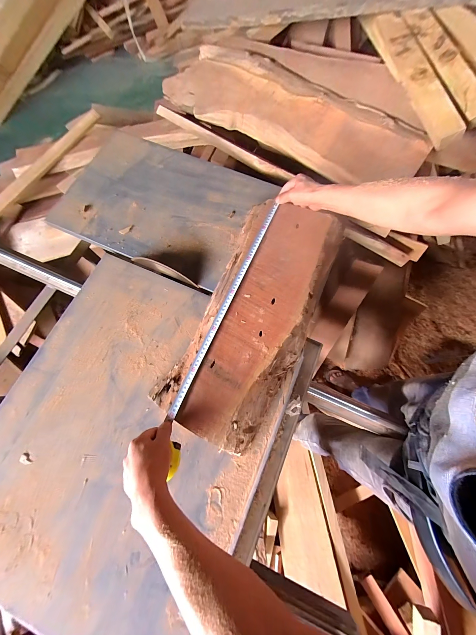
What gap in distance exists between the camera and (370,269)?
876mm

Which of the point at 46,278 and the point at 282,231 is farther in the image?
the point at 46,278

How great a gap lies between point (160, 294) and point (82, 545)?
0.539 metres

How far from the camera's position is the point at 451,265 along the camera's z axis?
1317 millimetres

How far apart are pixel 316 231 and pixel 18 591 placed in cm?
97.8

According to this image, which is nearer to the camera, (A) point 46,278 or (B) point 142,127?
(A) point 46,278

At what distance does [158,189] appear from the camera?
704 mm

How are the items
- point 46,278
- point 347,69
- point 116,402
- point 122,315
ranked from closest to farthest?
point 116,402 → point 122,315 → point 46,278 → point 347,69

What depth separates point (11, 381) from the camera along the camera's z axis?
1.177 metres

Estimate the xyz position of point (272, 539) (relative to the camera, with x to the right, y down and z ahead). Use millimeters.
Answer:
(136, 876, 896)

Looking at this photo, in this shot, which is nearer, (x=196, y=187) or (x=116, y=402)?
(x=116, y=402)

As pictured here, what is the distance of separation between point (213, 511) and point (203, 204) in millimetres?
767

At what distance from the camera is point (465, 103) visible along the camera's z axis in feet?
1.724

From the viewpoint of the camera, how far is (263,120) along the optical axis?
799mm

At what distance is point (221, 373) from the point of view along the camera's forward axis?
1.598 ft

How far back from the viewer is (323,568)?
83.7cm

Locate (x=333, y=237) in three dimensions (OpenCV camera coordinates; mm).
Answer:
(251, -209, 595)

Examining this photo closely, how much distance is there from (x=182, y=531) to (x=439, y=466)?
310 millimetres

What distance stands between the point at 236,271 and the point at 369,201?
1.004ft

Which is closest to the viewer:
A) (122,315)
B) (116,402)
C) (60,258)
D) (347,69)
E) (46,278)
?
(116,402)

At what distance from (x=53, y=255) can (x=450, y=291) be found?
222.8 centimetres

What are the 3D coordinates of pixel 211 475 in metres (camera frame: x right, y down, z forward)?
(-0.056, 0.336, 0.482)

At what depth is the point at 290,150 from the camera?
78.6 centimetres
